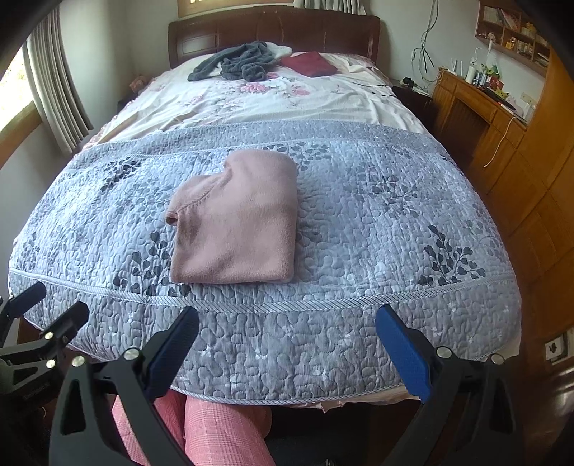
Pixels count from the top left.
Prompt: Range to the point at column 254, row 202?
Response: 36.5 centimetres, roughly.

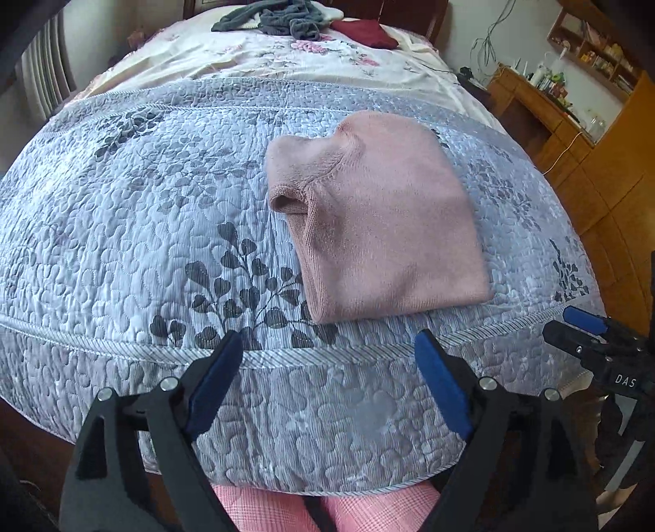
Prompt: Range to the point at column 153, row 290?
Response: 21.1 centimetres, roughly.

